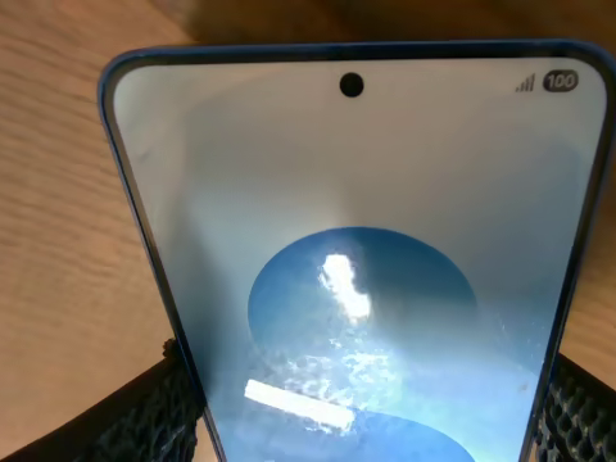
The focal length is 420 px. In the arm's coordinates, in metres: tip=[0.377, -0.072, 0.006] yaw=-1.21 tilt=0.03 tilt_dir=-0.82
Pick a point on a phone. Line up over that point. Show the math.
Phone: at (362, 179)
Going straight down, the gripper lands at: (365, 378)
Gap right in the image ≈ -0.001 m
Gap up in the image ≈ 0.053 m
Image right, in the arm's axes = (cos(yaw), sin(yaw)) = (cos(-1.21), sin(-1.21)) = (0.353, -0.936)
Image up, in the arm's axes = (-sin(yaw), cos(yaw)) = (0.936, 0.353)
Move = gap right × image right + gap up × image up = -0.001 × (0.353, -0.936) + 0.053 × (0.936, 0.353) = (0.049, 0.020) m
Goal = tip + move = (0.377, -0.072) + (0.049, 0.020) = (0.426, -0.052) m
Distance to move = √(0.049² + 0.020²) = 0.053 m
Lined up already (within 0.02 m)? 0.053 ≥ 0.02, so no
